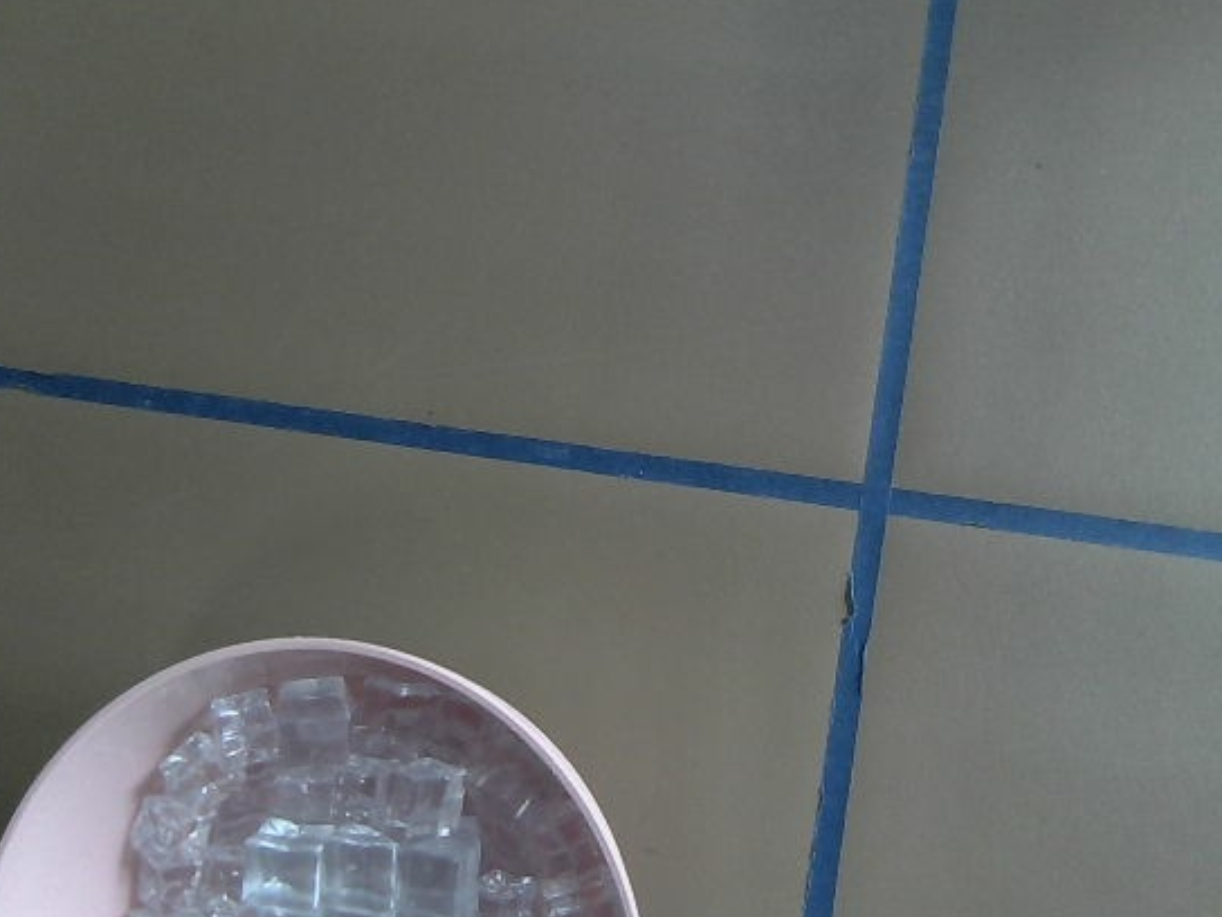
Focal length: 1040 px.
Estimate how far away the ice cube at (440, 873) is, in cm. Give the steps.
Real size ~ 2.5 cm
Edges: (399, 871), (478, 875)
Apparent size = sqrt((478 - 399)**2 + (875 - 871)**2) = 79 px
Distance = focal length * real size / apparent size = 1040 * 2.5 / 79 = 32.9 cm
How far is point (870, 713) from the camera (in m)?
0.380
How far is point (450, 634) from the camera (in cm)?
39.9
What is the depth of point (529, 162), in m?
0.412
